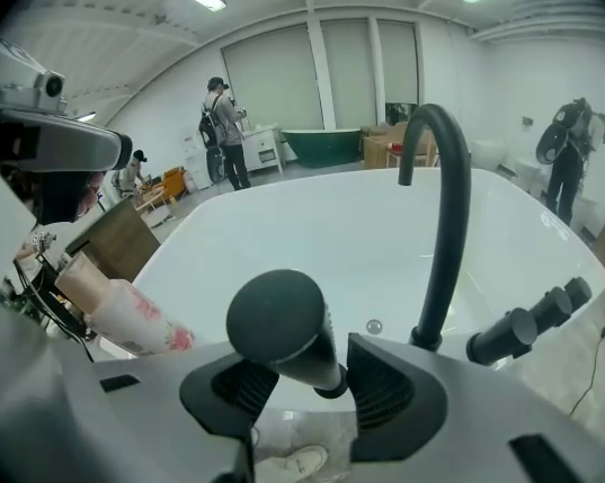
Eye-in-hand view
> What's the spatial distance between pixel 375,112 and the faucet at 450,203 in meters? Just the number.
3.92
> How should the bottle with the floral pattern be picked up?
Grip it gently around the middle of its body and lift it without squeezing hard.
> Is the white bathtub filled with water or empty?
It looks empty
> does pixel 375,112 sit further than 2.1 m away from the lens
yep
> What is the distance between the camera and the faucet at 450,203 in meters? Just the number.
0.11
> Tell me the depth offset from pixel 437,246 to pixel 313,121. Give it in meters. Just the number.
2.96
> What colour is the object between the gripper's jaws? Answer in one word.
Black
